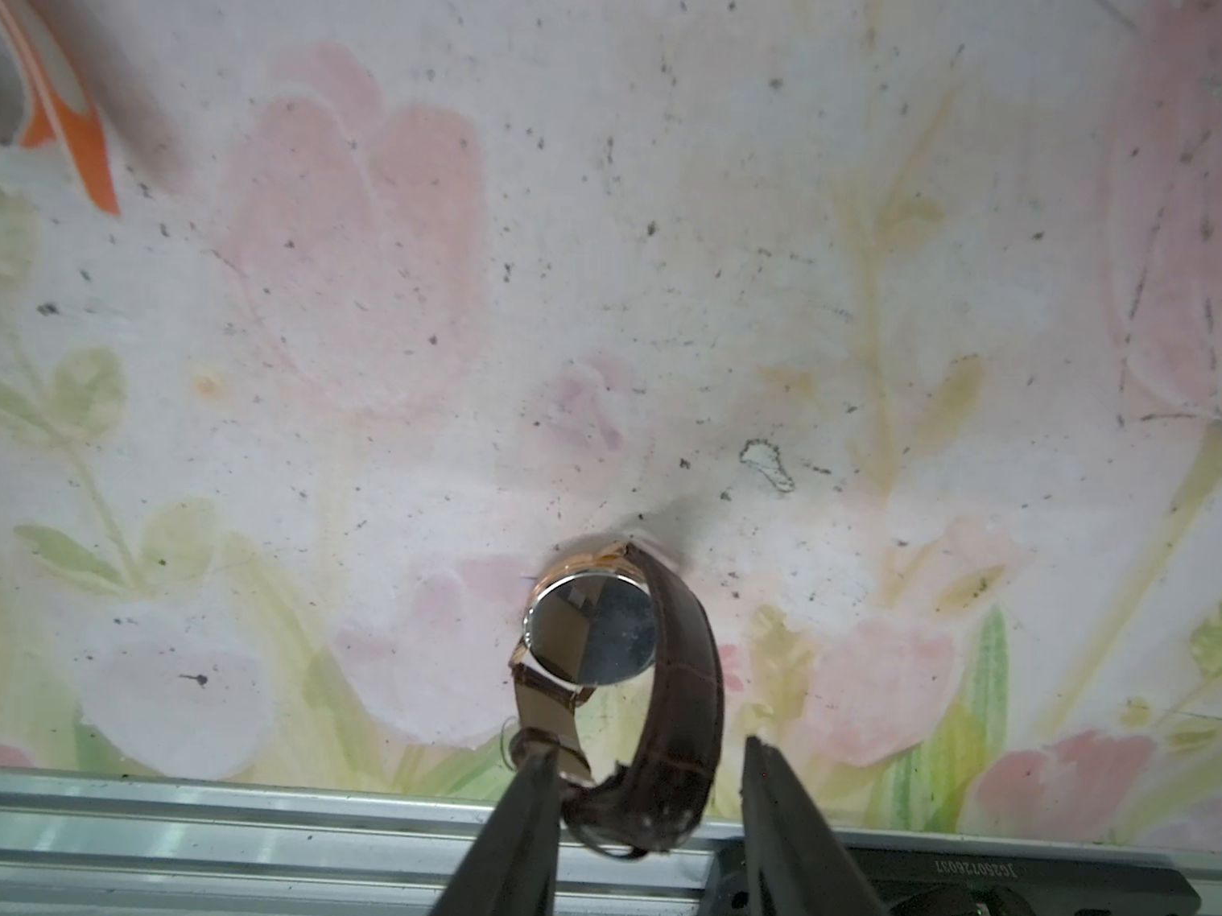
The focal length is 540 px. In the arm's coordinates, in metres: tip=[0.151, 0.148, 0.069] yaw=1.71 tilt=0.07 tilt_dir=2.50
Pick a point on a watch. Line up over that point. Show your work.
Watch: at (591, 625)
Going straight down, the gripper lands at: (639, 594)
Offset right in the picture: about -0.013 m
Offset up in the picture: about -0.012 m
Picture right, in the arm's axes = (cos(yaw), sin(yaw)) = (cos(1.71), sin(1.71)) = (-0.139, 0.990)
Picture up, in the arm's axes = (-sin(yaw), cos(yaw)) = (-0.990, -0.139)
Move = offset right * picture right + offset up * picture up = -0.013 * (-0.139, 0.990) + (-0.012) * (-0.990, -0.139) = (0.014, -0.011) m
Goal = tip + move = (0.151, 0.148) + (0.014, -0.011) = (0.165, 0.137) m
Distance to move = sqrt(0.014^2 + (-0.011)^2) = 0.018 m
Lined up before moving (within 0.02 m)? 0.018 < 0.02, so yes
